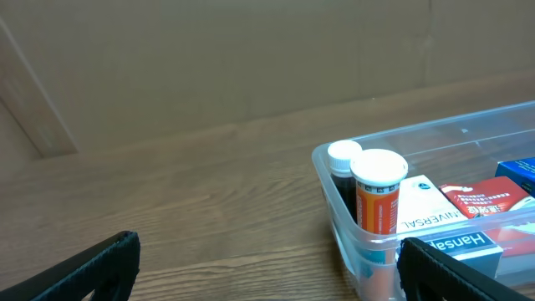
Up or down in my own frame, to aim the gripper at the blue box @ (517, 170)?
It's down in the gripper's frame.
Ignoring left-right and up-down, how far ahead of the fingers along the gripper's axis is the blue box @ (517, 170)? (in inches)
Something like 7.2 inches.
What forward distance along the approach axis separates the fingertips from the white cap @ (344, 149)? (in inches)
Approximately 5.6 inches.
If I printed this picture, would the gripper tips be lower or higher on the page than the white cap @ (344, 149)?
The gripper tips are lower in the picture.
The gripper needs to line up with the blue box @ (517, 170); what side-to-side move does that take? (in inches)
Just about 10.6 inches to the right.
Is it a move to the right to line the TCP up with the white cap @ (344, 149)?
yes
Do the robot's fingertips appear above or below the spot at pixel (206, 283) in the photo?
In the photo, the robot's fingertips are above the spot at pixel (206, 283).
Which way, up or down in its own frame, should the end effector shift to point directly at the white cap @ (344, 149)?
It's down in the gripper's frame.
